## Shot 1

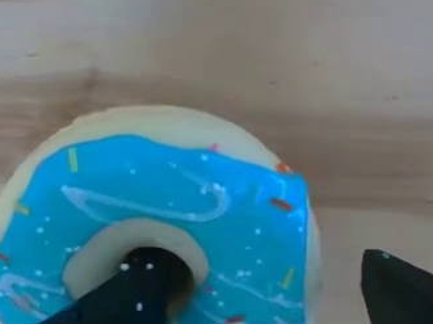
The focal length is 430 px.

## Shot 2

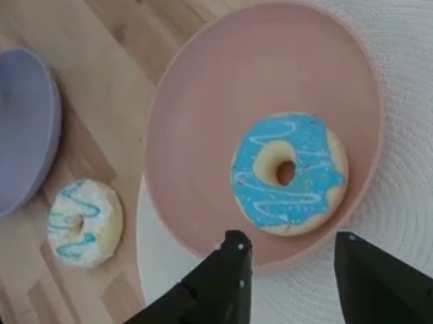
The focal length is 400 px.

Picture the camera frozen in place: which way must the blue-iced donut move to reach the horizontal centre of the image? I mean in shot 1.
right

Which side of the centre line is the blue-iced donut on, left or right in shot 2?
right

